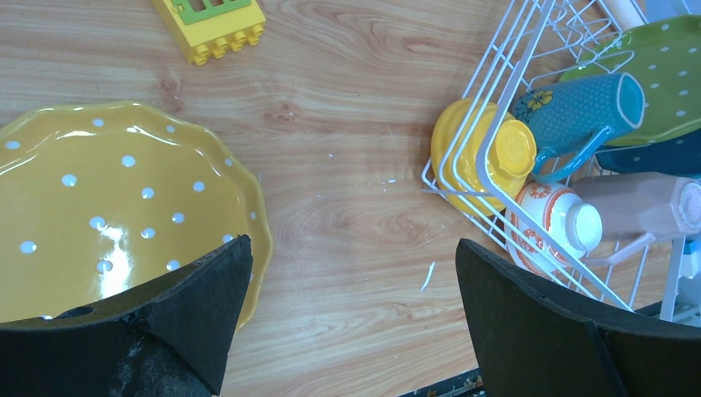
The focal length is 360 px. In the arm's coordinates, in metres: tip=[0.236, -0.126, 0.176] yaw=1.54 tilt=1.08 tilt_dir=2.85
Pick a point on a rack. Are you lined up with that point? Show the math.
Rack: at (496, 124)
Spot straight below the gripper: (271, 245)
Gap right in the picture ~ 0.146 m
Gap up in the picture ~ 0.094 m
Picture right, in the arm's axes = (cos(yaw), sin(yaw)) = (cos(1.54), sin(1.54)) = (0.031, 1.000)
Picture up, in the arm's axes = (-sin(yaw), cos(yaw)) = (-1.000, 0.031)
Move = gap right * picture right + gap up * picture up = 0.146 * (0.031, 1.000) + 0.094 * (-1.000, 0.031) = (-0.089, 0.149) m
New position = tip + move = (0.236, -0.126) + (-0.089, 0.149) = (0.147, 0.023) m
Distance to move = sqrt((-0.089)**2 + 0.149**2) = 0.174 m
Lined up (within 0.02 m)? 0.174 >= 0.02, so no
